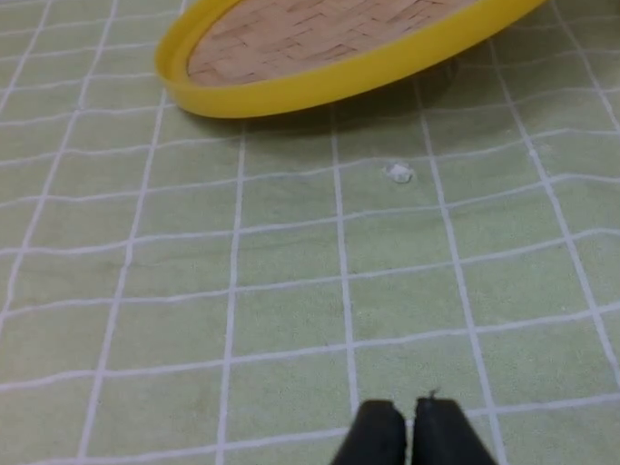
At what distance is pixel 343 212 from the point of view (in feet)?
1.244

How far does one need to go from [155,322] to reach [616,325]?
183mm

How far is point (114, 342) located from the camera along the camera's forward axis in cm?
33.6

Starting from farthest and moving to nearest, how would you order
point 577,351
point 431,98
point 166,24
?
point 166,24 → point 431,98 → point 577,351

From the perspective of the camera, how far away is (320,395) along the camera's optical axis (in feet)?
0.983

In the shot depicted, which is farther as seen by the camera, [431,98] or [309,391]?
[431,98]

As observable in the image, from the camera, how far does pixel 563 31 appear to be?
480 mm

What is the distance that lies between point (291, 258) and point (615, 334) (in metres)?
0.140

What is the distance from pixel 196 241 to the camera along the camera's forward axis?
0.379m

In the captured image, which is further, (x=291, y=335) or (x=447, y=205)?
(x=447, y=205)

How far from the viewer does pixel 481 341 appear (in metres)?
0.308

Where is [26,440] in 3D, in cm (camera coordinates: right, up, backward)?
(-10.1, -7.5, -30.4)

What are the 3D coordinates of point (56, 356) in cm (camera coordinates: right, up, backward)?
(-9.9, -4.9, -33.4)

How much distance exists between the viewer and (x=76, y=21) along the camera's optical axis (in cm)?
57.9

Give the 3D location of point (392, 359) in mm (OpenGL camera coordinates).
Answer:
(31, -48, -308)

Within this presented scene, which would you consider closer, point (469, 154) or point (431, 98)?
point (469, 154)

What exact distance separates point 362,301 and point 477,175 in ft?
0.317

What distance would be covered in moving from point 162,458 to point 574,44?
32.9cm

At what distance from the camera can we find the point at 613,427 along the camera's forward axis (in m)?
0.269

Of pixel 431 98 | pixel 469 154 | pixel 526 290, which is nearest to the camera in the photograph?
pixel 526 290

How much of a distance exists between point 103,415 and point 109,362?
0.026 metres

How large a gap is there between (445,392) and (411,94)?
0.208 m

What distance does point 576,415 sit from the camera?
10.84 inches
